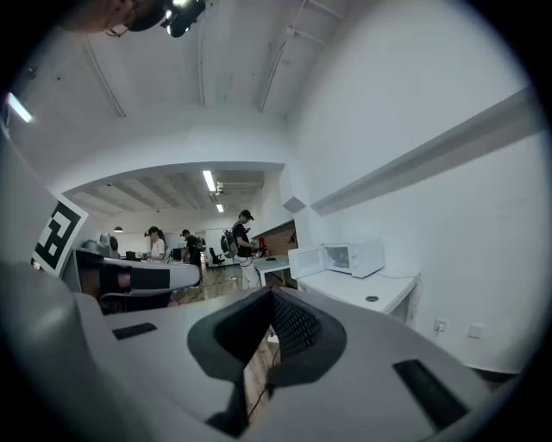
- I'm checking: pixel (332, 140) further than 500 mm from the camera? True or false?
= True.
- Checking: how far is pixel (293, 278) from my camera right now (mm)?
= 1041
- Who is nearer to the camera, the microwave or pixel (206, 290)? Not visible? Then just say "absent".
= microwave
